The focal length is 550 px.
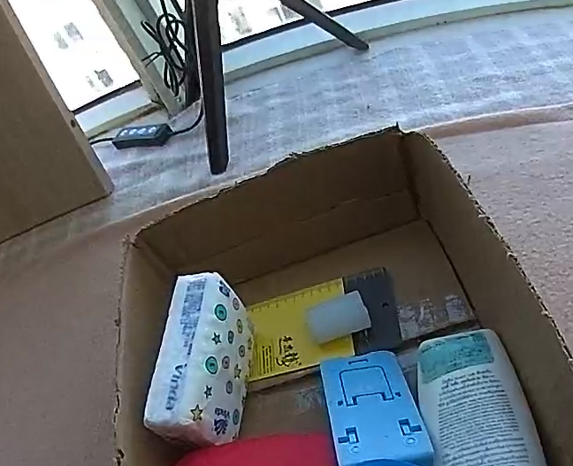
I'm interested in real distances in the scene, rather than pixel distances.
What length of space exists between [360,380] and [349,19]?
16.27 inches

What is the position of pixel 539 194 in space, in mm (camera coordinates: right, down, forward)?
(151, -29, 305)

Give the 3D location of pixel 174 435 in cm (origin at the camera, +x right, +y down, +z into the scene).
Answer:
(-4.8, 8.4, 21.5)

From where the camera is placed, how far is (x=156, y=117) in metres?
0.56

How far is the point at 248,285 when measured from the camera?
12.78 inches

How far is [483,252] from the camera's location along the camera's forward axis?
0.23 m

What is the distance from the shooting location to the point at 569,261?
266mm

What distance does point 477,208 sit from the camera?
22.5cm

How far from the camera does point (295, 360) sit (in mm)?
268

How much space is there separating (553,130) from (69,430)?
374 millimetres

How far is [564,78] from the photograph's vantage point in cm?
38.8

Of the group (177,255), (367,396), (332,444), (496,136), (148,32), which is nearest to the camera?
(332,444)

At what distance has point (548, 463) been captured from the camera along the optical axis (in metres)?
0.18

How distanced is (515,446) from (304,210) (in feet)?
0.57

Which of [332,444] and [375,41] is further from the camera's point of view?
[375,41]

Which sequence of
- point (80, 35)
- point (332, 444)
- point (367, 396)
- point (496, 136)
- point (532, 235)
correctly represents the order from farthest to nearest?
point (80, 35)
point (496, 136)
point (532, 235)
point (367, 396)
point (332, 444)

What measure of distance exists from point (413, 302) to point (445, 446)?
3.78 inches

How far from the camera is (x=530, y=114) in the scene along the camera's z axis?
0.36 metres

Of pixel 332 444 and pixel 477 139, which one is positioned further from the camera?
pixel 477 139

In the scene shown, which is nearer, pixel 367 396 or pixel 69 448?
pixel 367 396

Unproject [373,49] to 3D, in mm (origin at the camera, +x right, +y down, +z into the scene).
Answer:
(81, -180, 503)

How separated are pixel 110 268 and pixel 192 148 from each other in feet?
0.46

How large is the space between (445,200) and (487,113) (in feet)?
0.50
